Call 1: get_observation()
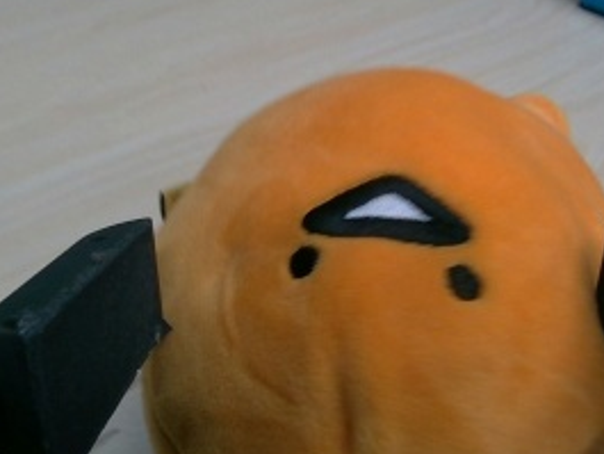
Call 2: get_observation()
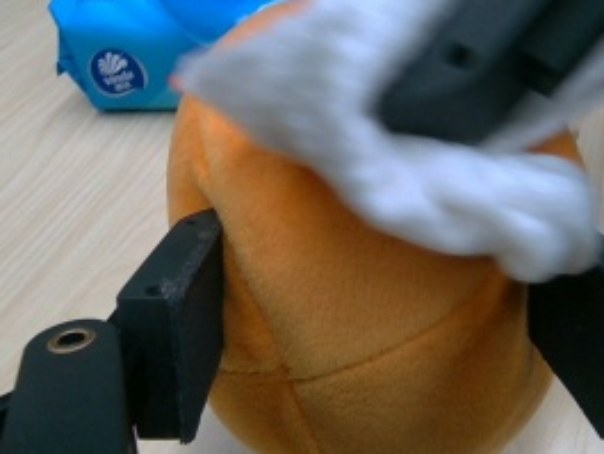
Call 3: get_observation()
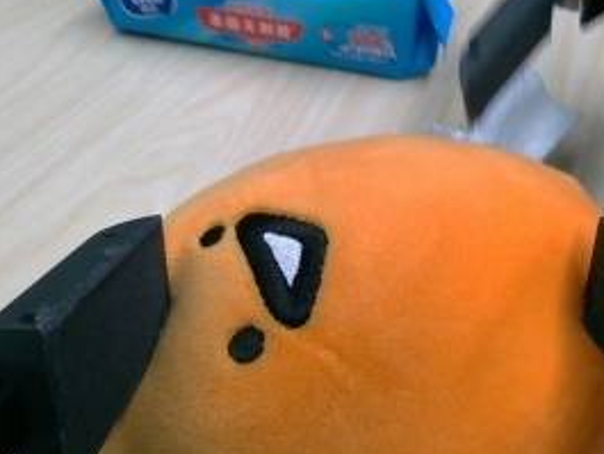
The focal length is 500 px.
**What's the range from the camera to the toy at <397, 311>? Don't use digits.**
Eight centimetres.

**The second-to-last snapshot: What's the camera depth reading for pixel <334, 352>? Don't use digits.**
Eight centimetres.

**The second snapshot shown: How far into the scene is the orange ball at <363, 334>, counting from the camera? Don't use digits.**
Eight centimetres.

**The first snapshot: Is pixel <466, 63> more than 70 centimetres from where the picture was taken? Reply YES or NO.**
NO.

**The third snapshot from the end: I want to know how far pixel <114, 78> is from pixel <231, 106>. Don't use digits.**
Seven centimetres.

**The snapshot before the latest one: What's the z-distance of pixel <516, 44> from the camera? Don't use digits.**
Six centimetres.

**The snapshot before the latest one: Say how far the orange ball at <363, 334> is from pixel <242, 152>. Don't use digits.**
Four centimetres.

